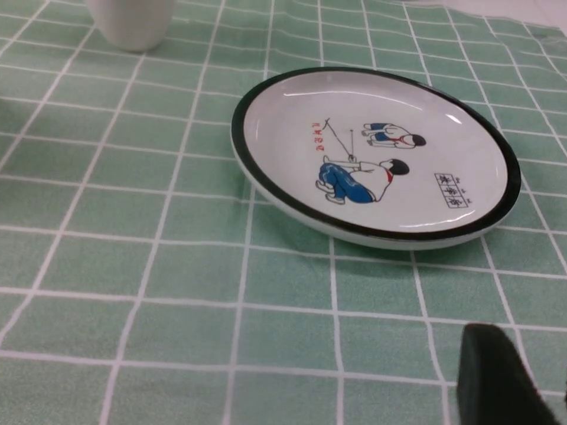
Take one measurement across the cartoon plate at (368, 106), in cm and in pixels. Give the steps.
Physical span ≈ 18.7 cm
Edges: (230, 126), (519, 191)
Span in the image = √((519 − 230)² + (191 − 126)²) = 296 px
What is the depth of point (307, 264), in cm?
29.5
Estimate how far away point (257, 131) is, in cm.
35.2
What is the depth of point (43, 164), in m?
0.316
